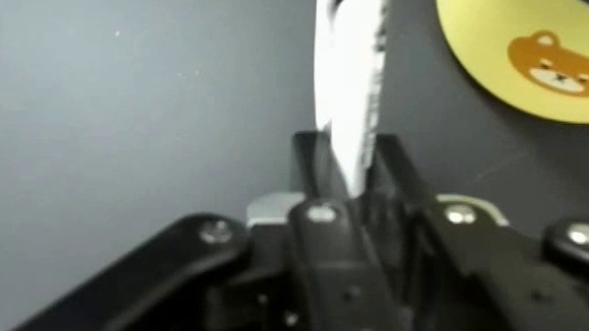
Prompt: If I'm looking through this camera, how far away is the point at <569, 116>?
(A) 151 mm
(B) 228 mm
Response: B

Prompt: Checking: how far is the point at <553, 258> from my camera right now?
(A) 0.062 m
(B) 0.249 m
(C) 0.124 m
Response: C

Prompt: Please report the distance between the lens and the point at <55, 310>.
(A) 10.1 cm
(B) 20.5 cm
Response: A

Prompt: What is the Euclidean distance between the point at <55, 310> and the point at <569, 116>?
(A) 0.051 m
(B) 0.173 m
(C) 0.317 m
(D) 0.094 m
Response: B

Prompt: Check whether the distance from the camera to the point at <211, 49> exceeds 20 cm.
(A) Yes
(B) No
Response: A

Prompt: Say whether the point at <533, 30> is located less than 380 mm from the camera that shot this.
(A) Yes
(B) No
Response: A

